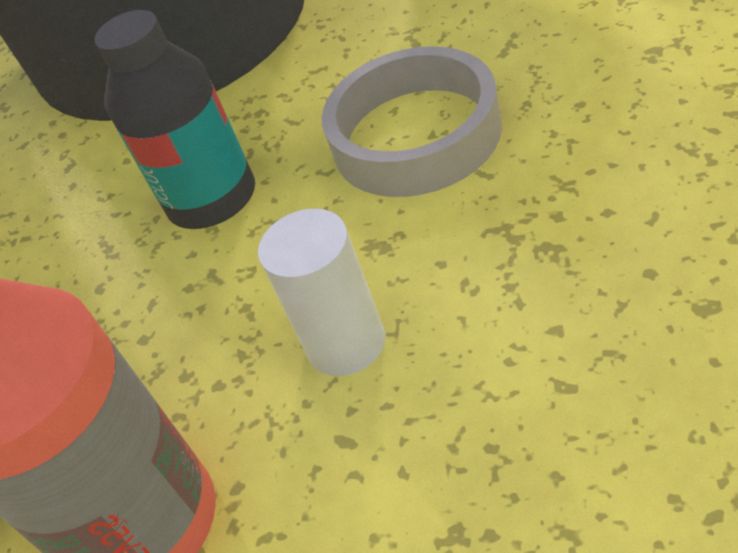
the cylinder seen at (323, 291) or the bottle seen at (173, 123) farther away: the bottle
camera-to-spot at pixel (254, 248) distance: 46.6 centimetres
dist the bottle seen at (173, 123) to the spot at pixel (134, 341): 10.6 centimetres
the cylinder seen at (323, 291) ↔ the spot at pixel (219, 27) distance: 24.7 centimetres
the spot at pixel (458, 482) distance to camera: 35.3 centimetres
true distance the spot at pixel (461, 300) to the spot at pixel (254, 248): 11.6 centimetres
